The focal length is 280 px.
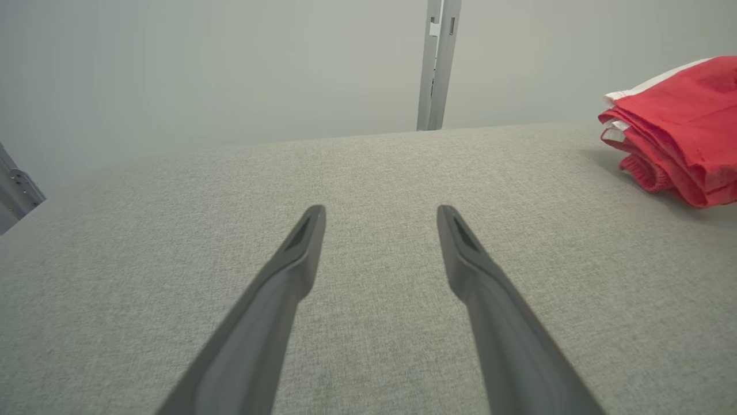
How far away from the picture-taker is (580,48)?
70.1 cm

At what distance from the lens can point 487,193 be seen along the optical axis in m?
0.281

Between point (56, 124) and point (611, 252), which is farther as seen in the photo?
point (56, 124)

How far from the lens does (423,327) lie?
17.4 cm

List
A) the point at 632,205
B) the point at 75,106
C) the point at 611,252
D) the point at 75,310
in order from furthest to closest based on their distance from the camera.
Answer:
the point at 75,106 > the point at 632,205 > the point at 611,252 > the point at 75,310

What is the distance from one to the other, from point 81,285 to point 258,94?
1.731ft

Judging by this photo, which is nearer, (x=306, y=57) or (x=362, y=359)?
(x=362, y=359)

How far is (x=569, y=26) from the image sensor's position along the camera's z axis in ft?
2.179

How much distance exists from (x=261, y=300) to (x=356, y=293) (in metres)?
0.133

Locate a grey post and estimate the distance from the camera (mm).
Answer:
(441, 65), 671 mm

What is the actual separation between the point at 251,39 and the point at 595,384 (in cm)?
70.6

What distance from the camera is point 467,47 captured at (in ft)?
2.151

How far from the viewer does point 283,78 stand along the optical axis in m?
0.624

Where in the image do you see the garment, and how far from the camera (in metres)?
(679, 132), 0.249 metres

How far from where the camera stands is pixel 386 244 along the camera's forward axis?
22.7 cm

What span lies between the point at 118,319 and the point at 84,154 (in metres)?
0.699

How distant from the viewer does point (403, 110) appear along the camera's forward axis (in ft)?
2.353

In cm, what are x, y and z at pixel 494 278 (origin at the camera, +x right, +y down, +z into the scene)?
(3.5, 2.2, 7.7)

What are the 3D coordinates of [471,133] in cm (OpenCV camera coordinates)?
(16.0, -9.9, 42.7)
